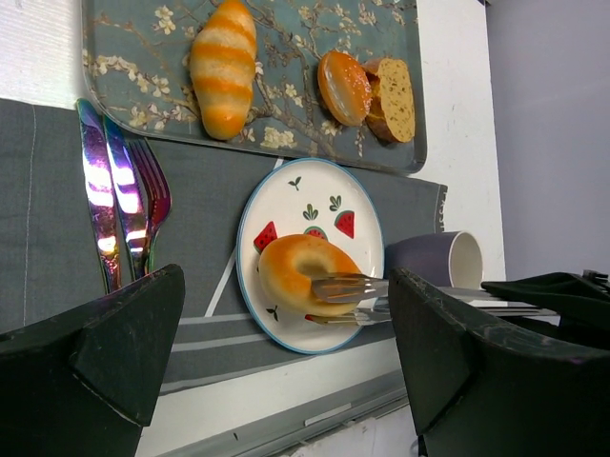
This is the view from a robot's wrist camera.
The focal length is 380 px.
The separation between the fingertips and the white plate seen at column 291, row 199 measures 24.8 cm.
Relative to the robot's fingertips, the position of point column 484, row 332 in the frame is lower.
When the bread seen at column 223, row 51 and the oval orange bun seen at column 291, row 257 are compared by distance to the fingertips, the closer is the oval orange bun.
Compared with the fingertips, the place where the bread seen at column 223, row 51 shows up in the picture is higher.
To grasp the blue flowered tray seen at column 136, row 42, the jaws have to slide left.
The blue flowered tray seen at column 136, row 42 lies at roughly 30.6 cm from the camera.
